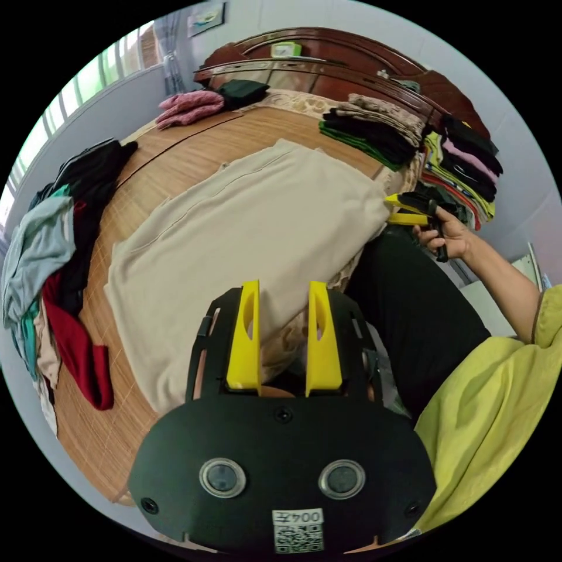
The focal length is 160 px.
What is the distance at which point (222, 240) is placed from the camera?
280mm

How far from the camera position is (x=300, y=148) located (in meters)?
0.385

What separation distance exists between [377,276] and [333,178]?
25.4 centimetres

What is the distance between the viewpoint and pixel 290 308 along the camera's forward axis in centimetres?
25.0

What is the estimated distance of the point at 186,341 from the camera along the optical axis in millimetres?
219

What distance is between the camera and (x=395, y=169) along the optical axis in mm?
452

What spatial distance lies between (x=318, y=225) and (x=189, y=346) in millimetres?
301

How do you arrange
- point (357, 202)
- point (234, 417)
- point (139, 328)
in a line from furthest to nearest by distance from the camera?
point (357, 202), point (139, 328), point (234, 417)

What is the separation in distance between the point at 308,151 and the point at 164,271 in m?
0.484

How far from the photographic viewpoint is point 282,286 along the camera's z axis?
0.251 meters

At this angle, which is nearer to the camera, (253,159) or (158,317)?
(158,317)

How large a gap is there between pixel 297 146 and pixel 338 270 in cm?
41.2

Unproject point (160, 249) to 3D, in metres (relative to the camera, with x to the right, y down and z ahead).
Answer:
(-0.250, -0.076, 0.279)

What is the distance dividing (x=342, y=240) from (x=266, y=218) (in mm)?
148

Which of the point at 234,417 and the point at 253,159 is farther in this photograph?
the point at 253,159

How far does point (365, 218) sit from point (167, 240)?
0.421 m

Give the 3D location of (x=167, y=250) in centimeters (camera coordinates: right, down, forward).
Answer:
(-22.9, -7.1, 27.7)

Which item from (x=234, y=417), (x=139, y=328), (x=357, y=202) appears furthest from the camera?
(x=357, y=202)

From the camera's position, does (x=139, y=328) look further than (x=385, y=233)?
No

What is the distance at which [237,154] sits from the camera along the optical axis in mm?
429

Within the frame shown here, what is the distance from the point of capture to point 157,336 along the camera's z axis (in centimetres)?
22.0

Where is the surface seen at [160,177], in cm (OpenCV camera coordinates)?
(-42.1, -37.8, 39.8)

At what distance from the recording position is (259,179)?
344 mm
